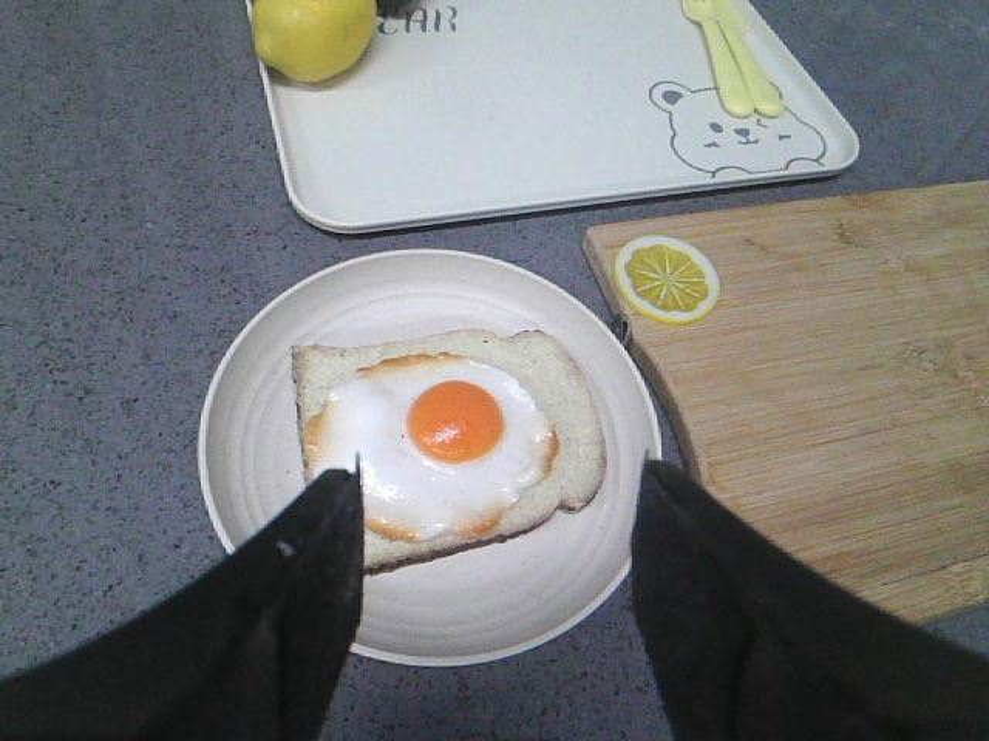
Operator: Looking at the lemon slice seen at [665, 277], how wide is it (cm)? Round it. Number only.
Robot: 6
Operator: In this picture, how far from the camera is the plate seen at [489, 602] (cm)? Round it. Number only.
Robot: 31
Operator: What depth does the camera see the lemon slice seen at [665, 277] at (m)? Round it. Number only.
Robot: 0.41
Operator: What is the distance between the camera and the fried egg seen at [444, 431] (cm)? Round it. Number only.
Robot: 33
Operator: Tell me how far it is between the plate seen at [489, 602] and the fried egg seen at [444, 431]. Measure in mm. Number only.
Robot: 72
